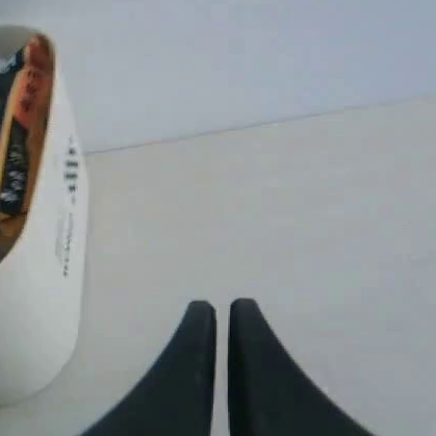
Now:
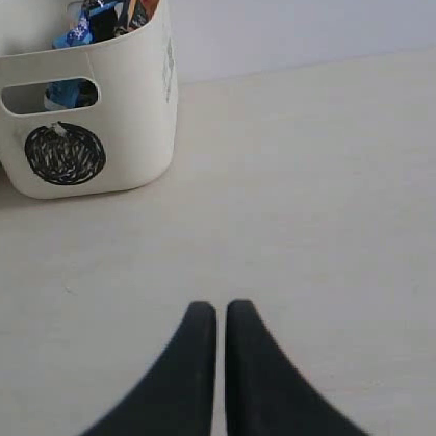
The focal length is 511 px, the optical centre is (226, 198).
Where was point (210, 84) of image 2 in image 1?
[132, 157]
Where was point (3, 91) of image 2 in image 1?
out of view
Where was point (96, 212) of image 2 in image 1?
out of view
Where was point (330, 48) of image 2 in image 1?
[287, 110]
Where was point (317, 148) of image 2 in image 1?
[274, 314]
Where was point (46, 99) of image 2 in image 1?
out of view
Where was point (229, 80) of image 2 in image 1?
[157, 151]
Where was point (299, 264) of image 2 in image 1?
out of view
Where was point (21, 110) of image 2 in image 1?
out of view
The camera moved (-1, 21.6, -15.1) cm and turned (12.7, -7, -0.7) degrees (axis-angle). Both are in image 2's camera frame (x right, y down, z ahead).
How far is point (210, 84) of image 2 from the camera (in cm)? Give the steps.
Same point in image 1: (132, 157)
Lens distortion: small
Corrected for the turn = (132, 157) rotated by (-12.7, 7, 0.7) degrees = (195, 270)
Parallax in y = 270 - 84 = 186 px
Pixels from centre = 270 - 198 = 72 px
Depth = (focal length × move down - pixels from centre × move ahead) / parallax = (511 × 21.6 - 72 × (-15.1)) / 186 = (11037.6 - (-1087.2)) / 186 = 12124.8 / 186 = 65.2 cm
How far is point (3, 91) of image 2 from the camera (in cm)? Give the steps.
Same point in image 1: out of view, so can't triangulate
Depth ≈ 41.9 cm
